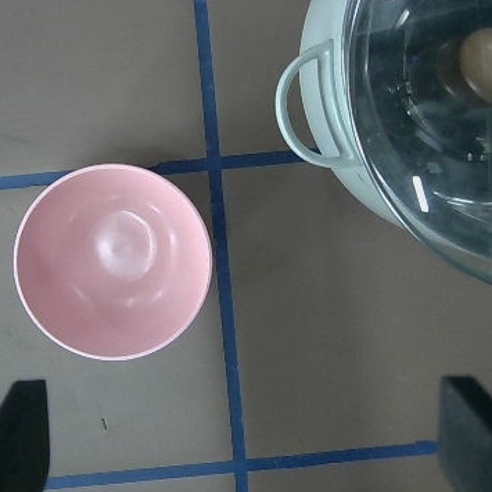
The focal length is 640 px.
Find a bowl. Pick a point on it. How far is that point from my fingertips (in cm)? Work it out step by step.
Where the fingertips would meet: pixel (239, 393), depth ≈ 16.0 cm
Bowl: pixel (112, 261), depth ≈ 47.9 cm
Forward = object depth − fingertip depth = 47.9 − 16.0 = 31.9 cm
Right of the fingertips ≈ -7.1 cm
Down from the fingertips ≈ 1.7 cm
Straight-line distance = √(forward² + right² + down²) = √(31.9² + (-7.1)² + 1.7²) = 32.7 cm
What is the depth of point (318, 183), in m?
0.48
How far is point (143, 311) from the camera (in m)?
0.47
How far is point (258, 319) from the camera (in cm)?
48.9
